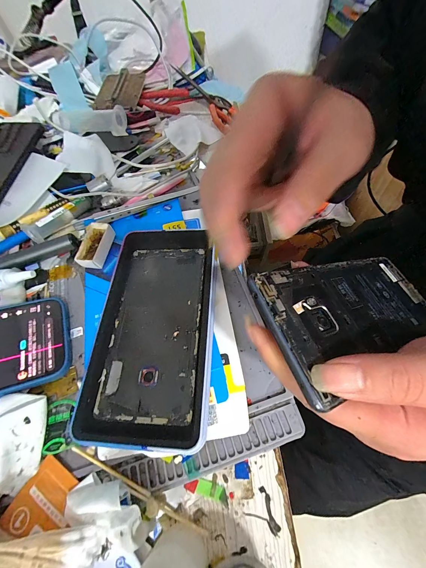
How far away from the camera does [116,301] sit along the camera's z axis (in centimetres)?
21.9

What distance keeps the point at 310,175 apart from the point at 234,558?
0.769ft

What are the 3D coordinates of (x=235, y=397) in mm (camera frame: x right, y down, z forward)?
(18, 88, 184)

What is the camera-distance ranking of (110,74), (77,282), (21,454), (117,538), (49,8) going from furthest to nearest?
(49,8)
(110,74)
(77,282)
(21,454)
(117,538)

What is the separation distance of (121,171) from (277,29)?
2.617ft

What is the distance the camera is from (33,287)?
0.254 meters

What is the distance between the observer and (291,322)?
0.410 ft

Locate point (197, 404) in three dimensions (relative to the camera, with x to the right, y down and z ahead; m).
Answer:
(-0.011, 0.087, 0.170)

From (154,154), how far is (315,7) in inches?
32.25

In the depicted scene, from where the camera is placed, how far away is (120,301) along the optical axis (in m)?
0.219

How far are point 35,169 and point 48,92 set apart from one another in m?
0.234

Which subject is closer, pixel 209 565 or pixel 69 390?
pixel 209 565

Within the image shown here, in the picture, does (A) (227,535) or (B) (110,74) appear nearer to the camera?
(A) (227,535)

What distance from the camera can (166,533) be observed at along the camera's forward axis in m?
0.156

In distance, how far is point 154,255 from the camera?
24.2 cm

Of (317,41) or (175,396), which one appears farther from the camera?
(317,41)

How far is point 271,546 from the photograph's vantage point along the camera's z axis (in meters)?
0.152

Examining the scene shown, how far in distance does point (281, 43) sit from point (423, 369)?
1.027m

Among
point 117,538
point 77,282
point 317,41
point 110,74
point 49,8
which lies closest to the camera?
point 117,538

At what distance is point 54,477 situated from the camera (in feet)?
0.570

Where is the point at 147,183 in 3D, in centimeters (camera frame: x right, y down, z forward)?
(-8.9, -13.5, 31.8)

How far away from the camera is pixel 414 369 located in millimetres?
102

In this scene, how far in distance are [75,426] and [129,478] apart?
53mm
